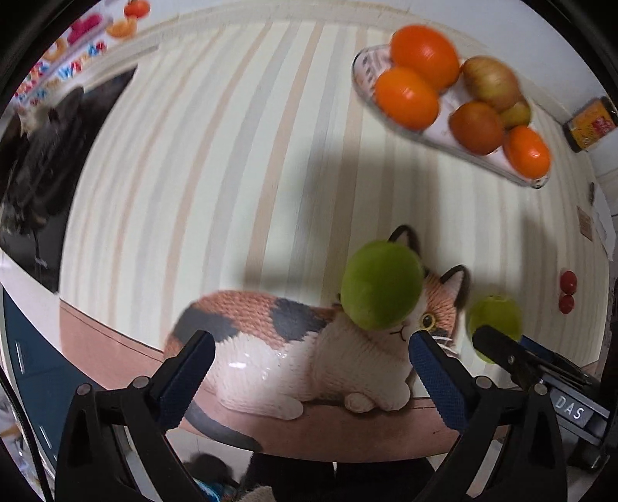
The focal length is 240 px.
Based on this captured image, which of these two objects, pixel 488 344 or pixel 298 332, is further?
pixel 298 332

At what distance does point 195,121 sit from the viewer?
0.204 metres

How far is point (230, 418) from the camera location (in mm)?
177

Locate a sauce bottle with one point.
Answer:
[588,122]

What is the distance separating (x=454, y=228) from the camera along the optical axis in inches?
7.47

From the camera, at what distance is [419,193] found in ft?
0.633

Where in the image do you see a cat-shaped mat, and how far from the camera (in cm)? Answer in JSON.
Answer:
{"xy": [294, 347], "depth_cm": 18.3}

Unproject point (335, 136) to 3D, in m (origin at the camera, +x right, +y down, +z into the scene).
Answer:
(0.023, -0.117, 0.199)

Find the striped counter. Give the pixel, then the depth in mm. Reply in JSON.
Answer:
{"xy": [216, 174], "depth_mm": 197}

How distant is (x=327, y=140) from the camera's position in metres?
0.198

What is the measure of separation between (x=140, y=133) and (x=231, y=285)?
0.234m

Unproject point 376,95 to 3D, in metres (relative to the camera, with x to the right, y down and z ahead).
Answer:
(0.056, -0.144, 0.162)

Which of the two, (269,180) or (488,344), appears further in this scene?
(269,180)

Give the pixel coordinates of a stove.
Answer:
(41, 161)

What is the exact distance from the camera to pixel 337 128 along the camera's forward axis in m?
0.200

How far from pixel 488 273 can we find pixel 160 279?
315 millimetres

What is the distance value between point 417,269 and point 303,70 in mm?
248

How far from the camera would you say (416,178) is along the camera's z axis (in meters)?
0.194

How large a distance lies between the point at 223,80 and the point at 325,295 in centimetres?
27.3

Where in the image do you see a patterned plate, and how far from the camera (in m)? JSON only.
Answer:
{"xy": [366, 65], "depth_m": 0.187}

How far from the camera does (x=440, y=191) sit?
0.193 metres

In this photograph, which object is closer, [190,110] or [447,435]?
[447,435]
